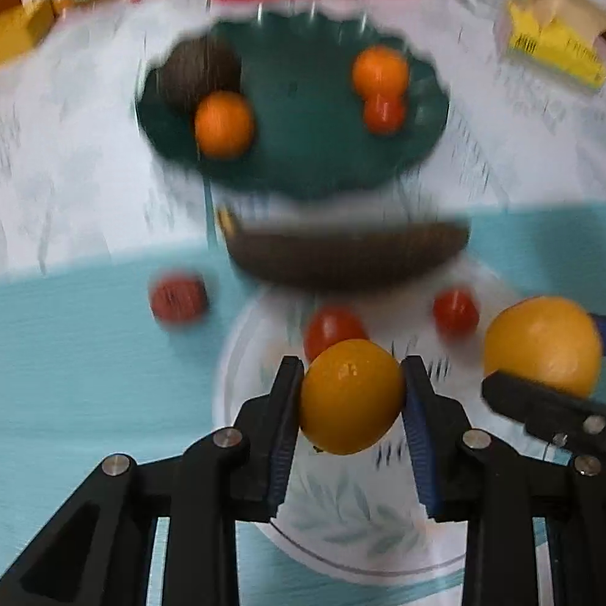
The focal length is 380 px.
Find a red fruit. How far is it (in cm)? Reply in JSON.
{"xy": [335, 324], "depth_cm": 17.9}
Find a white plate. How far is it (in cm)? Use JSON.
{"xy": [352, 520], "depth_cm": 16.3}
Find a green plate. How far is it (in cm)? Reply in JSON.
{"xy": [311, 147], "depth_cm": 25.0}
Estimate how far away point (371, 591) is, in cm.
14.5
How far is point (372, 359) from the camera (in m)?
0.107
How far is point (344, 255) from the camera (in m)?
0.189
